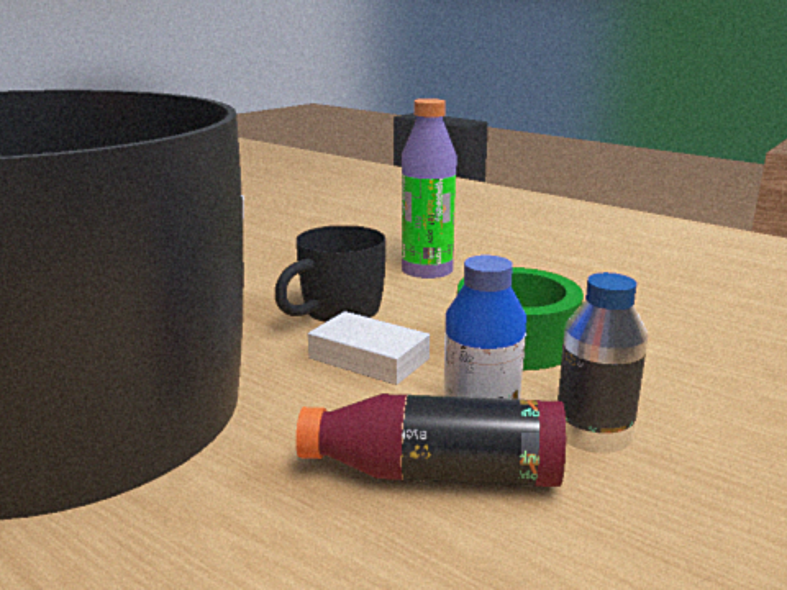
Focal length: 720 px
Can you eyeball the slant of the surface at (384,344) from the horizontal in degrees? 1
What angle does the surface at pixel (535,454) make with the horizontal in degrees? 72
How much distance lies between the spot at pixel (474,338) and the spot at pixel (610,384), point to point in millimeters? 88
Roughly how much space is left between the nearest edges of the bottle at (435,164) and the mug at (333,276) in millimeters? 65
